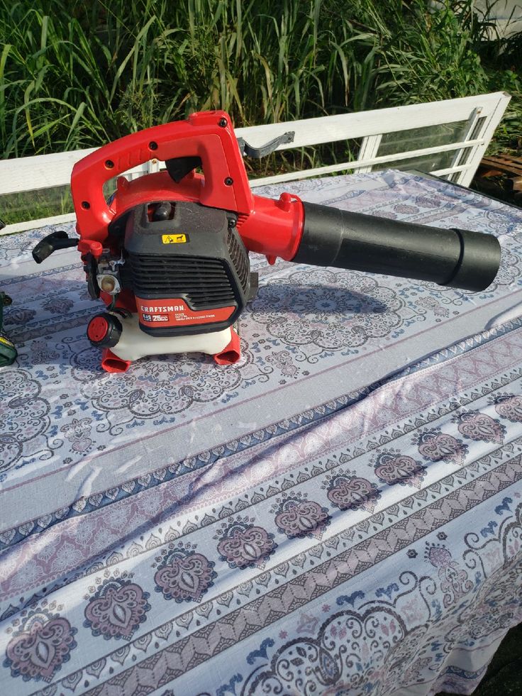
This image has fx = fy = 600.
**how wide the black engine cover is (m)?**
0.149 m

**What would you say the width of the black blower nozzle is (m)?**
0.076 m

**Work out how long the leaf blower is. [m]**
0.596 m

